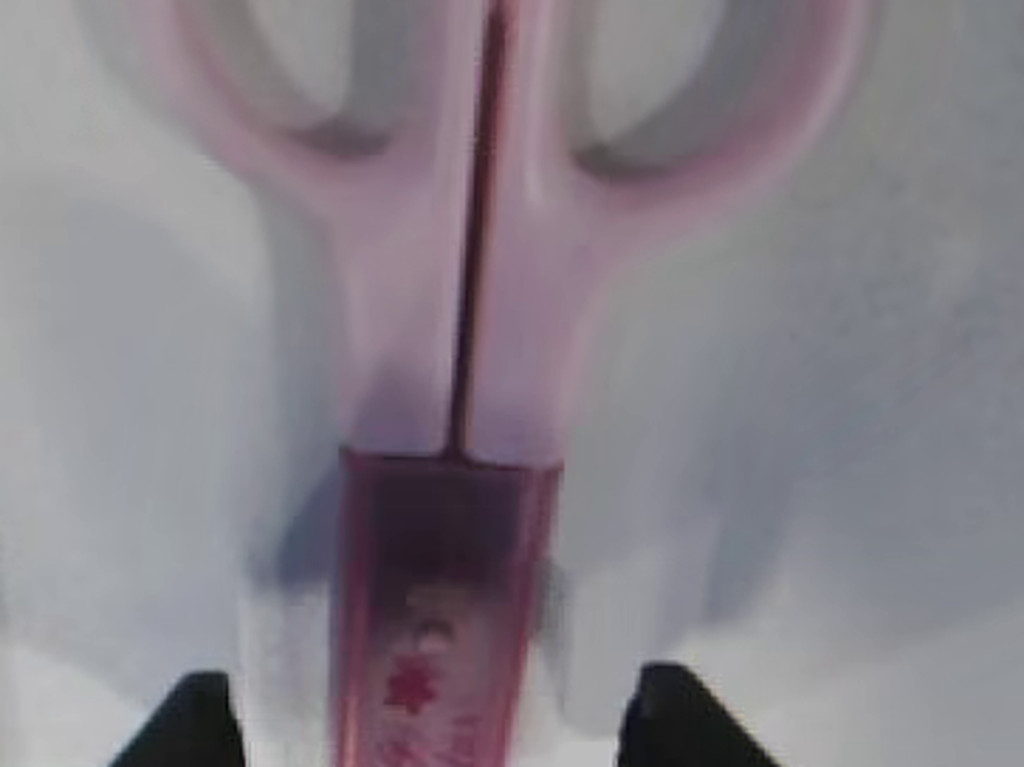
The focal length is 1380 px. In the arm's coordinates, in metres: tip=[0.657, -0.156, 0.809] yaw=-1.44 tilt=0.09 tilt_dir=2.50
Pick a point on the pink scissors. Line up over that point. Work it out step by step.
Pink scissors: at (469, 475)
Spot straight below the gripper: (421, 700)
Offset right in the picture: about 0.004 m
Offset up in the picture: about 0.022 m
Picture right, in the arm's axes = (cos(yaw), sin(yaw)) = (cos(-1.44), sin(-1.44)) = (0.130, -0.991)
Picture up, in the arm's axes = (-sin(yaw), cos(yaw)) = (0.991, 0.130)
Move = offset right * picture right + offset up * picture up = 0.004 * (0.130, -0.991) + 0.022 * (0.991, 0.130) = (0.022, -0.001) m
New position = tip + move = (0.657, -0.156) + (0.022, -0.001) = (0.679, -0.157) m
Length of the move = sqrt(0.022^2 + (-0.001)^2) = 0.022 m
Lined up already (within 0.02 m)? 0.022 >= 0.02, so no
